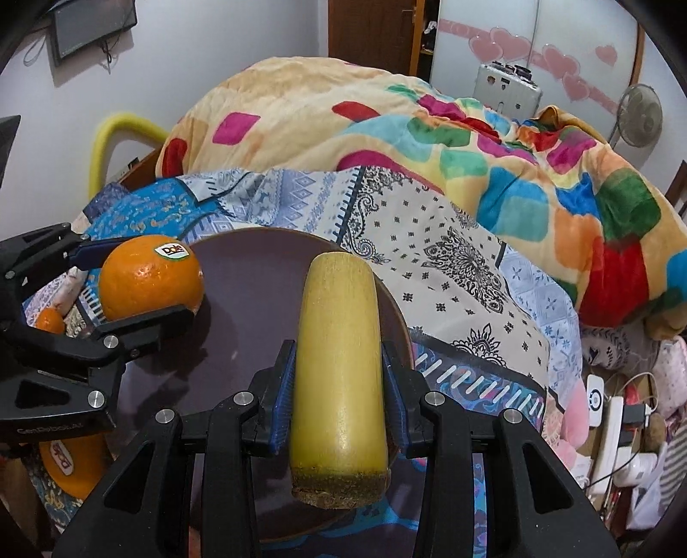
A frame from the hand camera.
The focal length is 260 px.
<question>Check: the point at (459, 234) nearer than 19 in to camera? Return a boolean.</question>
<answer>true</answer>
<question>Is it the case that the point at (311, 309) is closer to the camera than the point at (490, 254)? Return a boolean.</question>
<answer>true</answer>
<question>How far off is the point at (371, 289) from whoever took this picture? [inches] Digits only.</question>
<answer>4.8</answer>
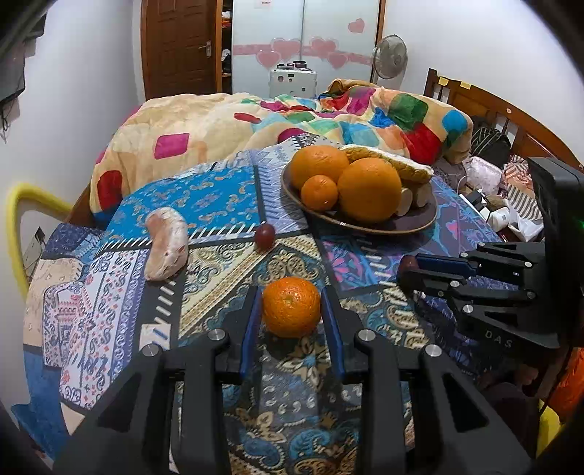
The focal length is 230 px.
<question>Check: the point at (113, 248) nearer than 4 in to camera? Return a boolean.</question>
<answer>false</answer>
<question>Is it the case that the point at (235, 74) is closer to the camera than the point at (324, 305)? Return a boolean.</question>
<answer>false</answer>
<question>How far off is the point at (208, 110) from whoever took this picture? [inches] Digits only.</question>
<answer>25.5</answer>
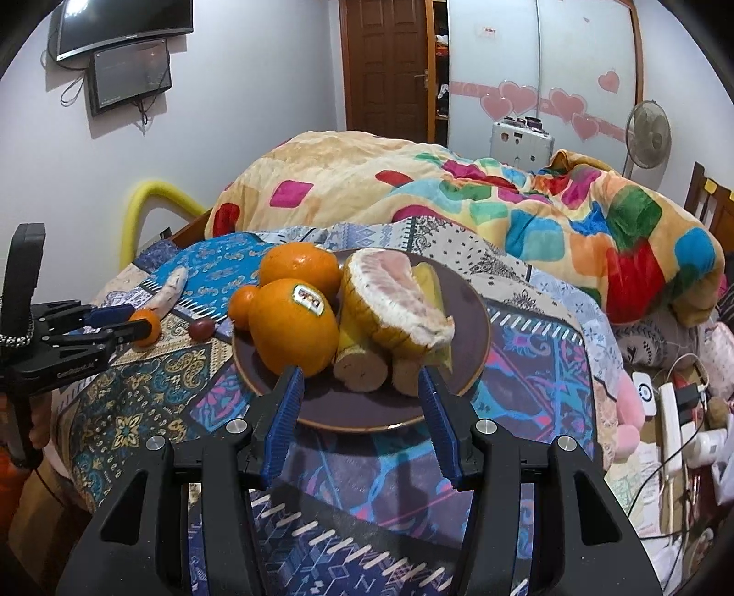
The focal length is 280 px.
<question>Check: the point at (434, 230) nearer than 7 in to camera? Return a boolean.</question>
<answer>false</answer>
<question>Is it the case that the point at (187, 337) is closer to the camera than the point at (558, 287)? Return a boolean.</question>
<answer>true</answer>
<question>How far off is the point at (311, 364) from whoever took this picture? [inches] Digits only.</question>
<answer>6.1</answer>
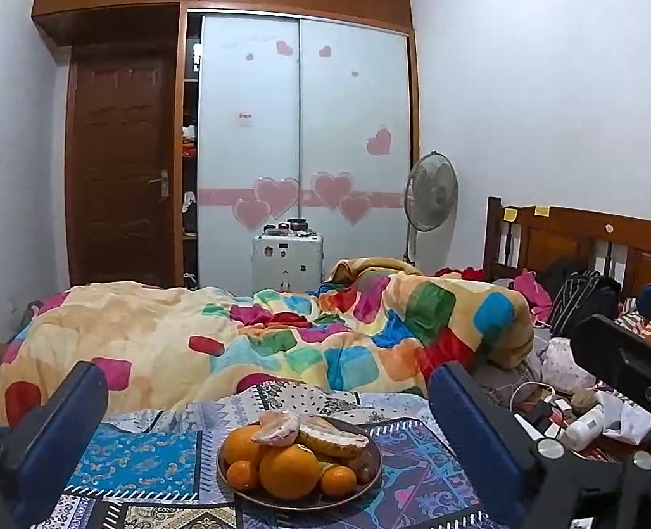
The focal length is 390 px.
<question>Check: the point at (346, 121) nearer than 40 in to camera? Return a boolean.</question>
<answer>false</answer>
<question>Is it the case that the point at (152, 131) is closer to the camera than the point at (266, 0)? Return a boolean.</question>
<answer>false</answer>
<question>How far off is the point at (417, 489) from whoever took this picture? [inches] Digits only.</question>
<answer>15.3</answer>
